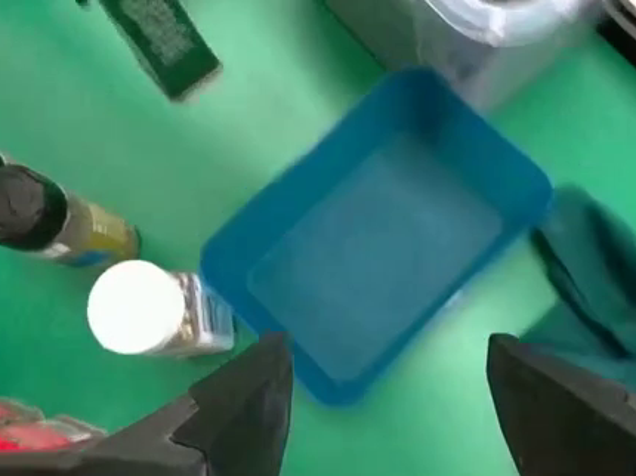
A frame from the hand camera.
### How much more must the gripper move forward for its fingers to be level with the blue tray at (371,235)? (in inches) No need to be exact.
About 9 inches.

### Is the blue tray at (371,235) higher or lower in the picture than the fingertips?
Higher.

